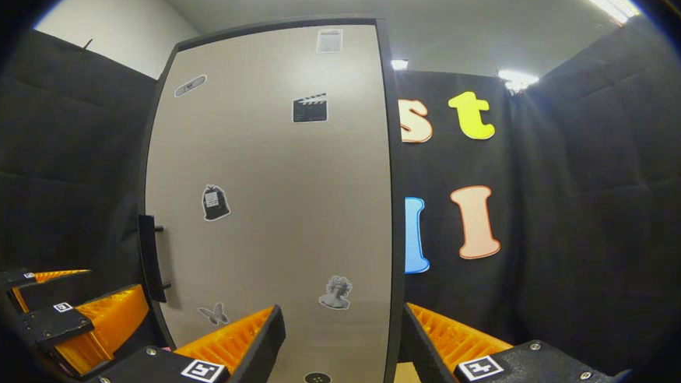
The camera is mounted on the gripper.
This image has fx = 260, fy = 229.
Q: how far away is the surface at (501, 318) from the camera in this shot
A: Somewhere near 551 millimeters.
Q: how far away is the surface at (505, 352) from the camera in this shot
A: Somewhere near 63 millimeters.
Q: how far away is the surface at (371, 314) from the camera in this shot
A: Somewhere near 267 millimeters.
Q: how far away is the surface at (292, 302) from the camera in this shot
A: Somewhere near 278 millimeters.
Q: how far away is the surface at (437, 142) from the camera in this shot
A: Somewhere near 850 millimeters.
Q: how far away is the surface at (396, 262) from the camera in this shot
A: Somewhere near 268 millimeters.
